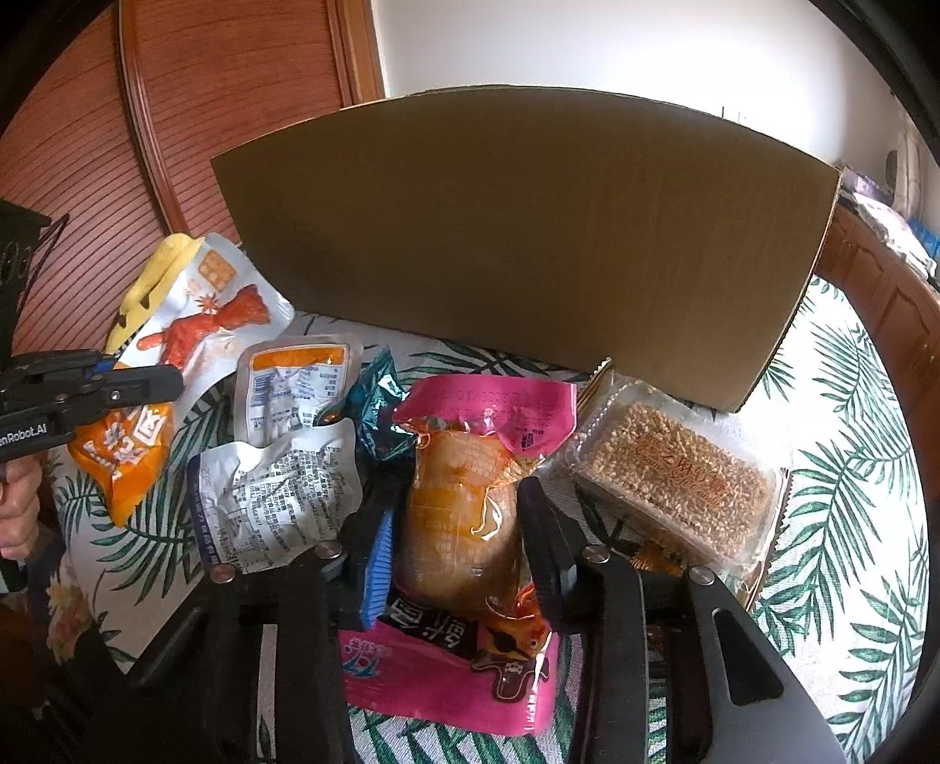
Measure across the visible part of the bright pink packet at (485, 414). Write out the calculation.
True size ≈ 5.9 cm
Opposite edges: (396, 407), (575, 421)
Size in pixels = √((575 - 396)² + (421 - 407)²) = 180 px
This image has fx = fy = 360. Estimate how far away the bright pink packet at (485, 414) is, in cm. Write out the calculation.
Depth = focal length × true size / size in pixels = 360 × 5.9 / 180 = 11.8 cm
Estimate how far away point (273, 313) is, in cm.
17.3
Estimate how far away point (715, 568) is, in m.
0.09
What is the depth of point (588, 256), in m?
0.12
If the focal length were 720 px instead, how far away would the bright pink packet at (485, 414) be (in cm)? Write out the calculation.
Depth = focal length × true size / size in pixels = 720 × 5.9 / 180 = 23.6 cm
